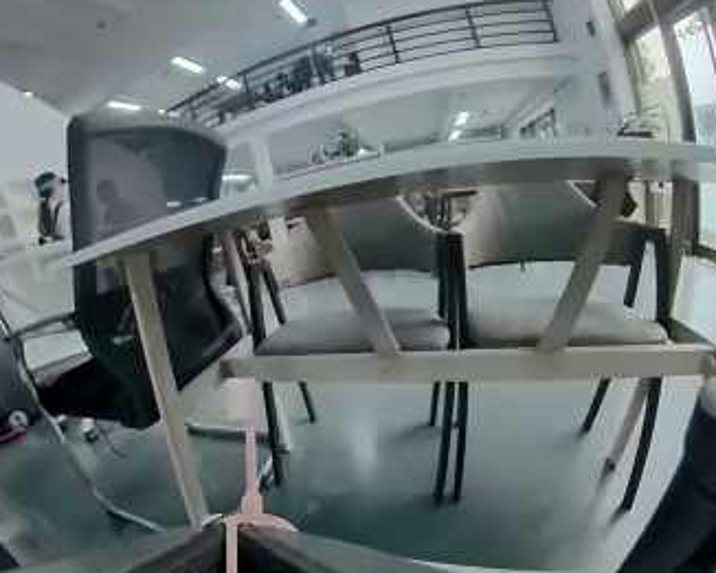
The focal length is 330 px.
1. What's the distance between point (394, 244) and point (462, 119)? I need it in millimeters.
Close to 5858mm.
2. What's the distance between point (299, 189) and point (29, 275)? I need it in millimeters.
Close to 1441mm.
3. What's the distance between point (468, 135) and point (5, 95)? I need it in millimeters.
Close to 6864mm.
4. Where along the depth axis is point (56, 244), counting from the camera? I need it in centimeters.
Looks like 93.5cm.
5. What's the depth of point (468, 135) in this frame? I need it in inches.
247.5in or so.
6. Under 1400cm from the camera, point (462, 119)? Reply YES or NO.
YES.
